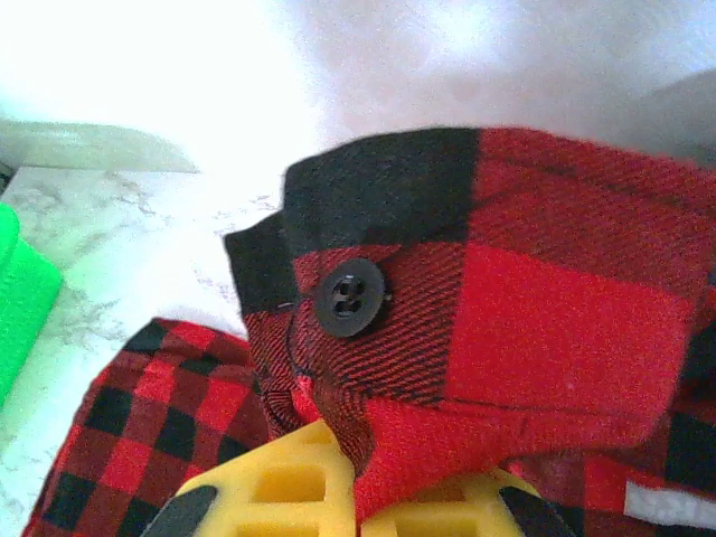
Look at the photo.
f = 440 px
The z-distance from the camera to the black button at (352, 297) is 6 cm.
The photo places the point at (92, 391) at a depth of 43 cm.
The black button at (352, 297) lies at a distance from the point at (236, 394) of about 35 cm.
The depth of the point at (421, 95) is 33 cm.
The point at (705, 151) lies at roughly 32 cm from the camera.
